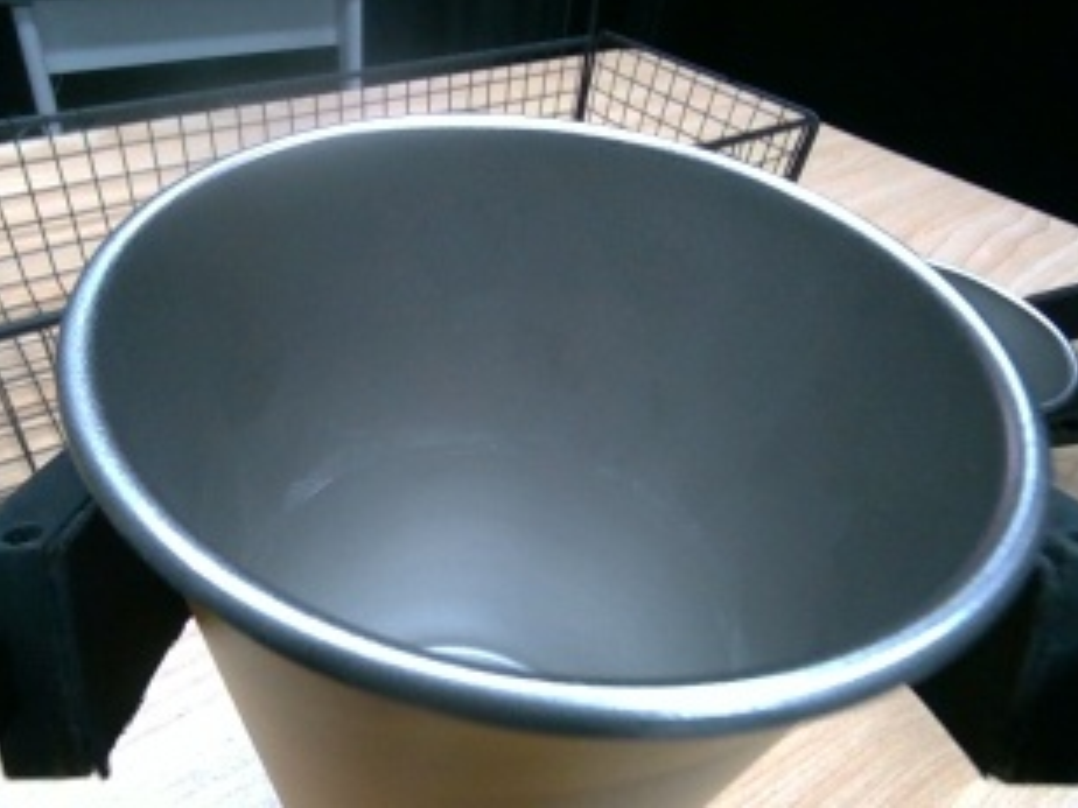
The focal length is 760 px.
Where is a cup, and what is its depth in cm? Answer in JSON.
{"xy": [565, 442], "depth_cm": 11.8}
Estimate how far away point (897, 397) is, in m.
0.070
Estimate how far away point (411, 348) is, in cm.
10.6
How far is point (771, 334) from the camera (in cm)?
8.6
